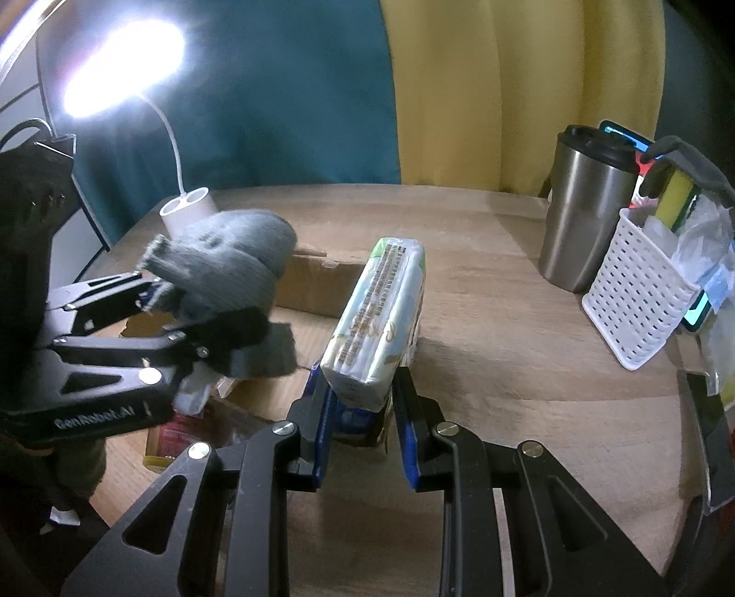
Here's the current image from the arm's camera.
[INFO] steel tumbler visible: Yes
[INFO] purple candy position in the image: No purple candy in view
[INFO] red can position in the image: (170,436)
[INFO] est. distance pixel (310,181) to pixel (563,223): 41.7 cm
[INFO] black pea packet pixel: Not in frame
